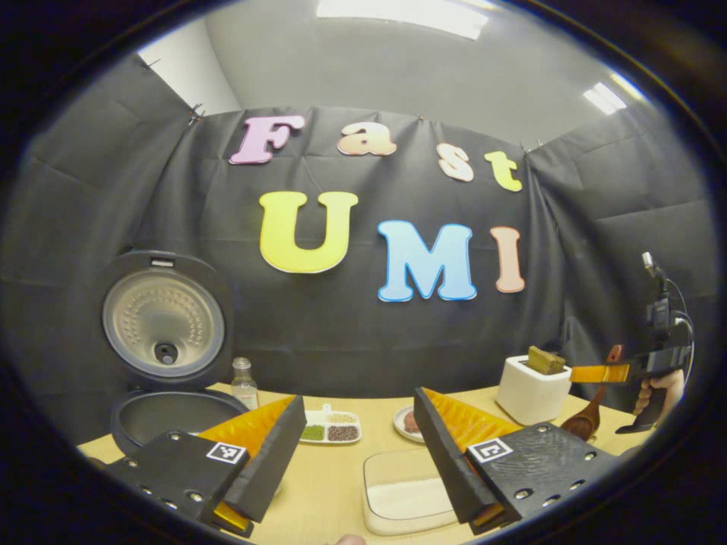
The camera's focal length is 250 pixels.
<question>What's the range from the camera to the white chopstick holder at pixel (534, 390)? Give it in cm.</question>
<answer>It's 41.2 cm away.</answer>
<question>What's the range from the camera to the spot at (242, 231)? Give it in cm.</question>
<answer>It's 79.8 cm away.</answer>
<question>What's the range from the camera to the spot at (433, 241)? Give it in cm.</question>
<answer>It's 87.7 cm away.</answer>
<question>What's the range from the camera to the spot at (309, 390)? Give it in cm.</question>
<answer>It's 75.7 cm away.</answer>
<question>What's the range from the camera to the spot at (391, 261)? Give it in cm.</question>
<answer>It's 84.5 cm away.</answer>
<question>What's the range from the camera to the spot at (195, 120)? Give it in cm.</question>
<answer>It's 83.8 cm away.</answer>
